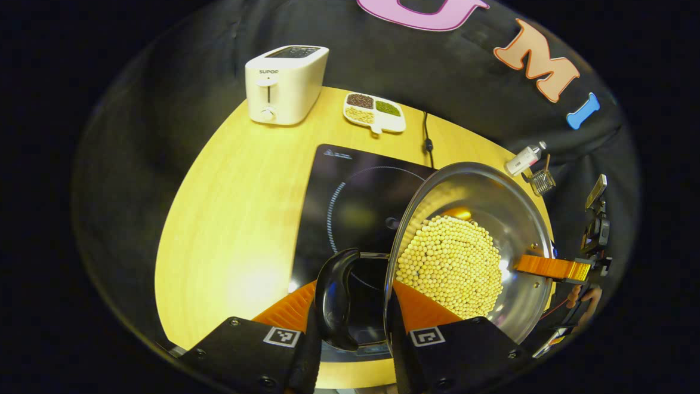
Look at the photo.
Along the viewing direction, how far away is the point at (375, 106)?
a: 830mm
b: 237mm
c: 443mm
Answer: c: 443mm
Could you check if the point at (358, 134) is closer to the camera than 960mm?
a: No
b: Yes
Answer: b: Yes
Is the point at (389, 167) more distant from the camera than 600mm?
a: Yes
b: No
Answer: b: No
Compute the depth of the point at (284, 264) in camera coordinates.
a: 477mm
b: 226mm
Answer: b: 226mm
how far is the point at (375, 106) from the point at (232, 276) in real life
a: 509mm
b: 242mm
Answer: a: 509mm
distance camera the point at (451, 202)
a: 56mm
b: 106mm
c: 199mm
d: 375mm
Answer: c: 199mm
Looking at this photo, what's the depth of the point at (232, 276)?
a: 377mm
b: 1362mm
c: 717mm
d: 198mm
Answer: d: 198mm
